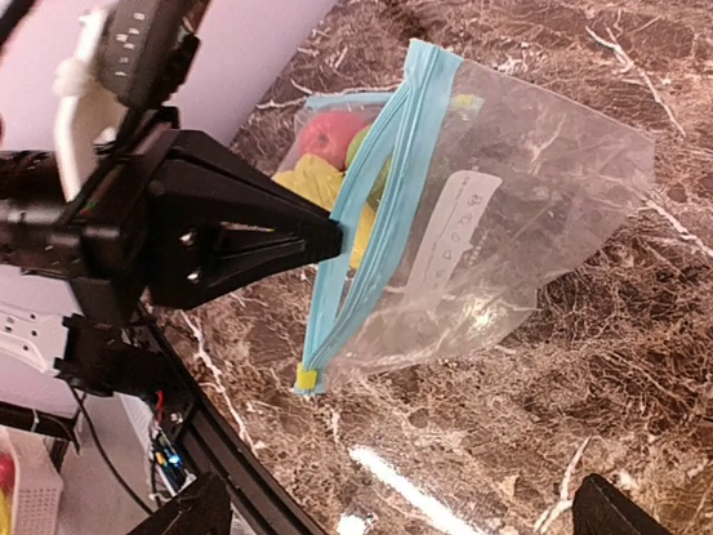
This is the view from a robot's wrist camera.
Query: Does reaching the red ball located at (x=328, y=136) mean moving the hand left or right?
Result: Left.
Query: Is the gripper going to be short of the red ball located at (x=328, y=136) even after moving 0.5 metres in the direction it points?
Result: No.
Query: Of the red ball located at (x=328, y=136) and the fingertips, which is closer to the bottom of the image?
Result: The fingertips.
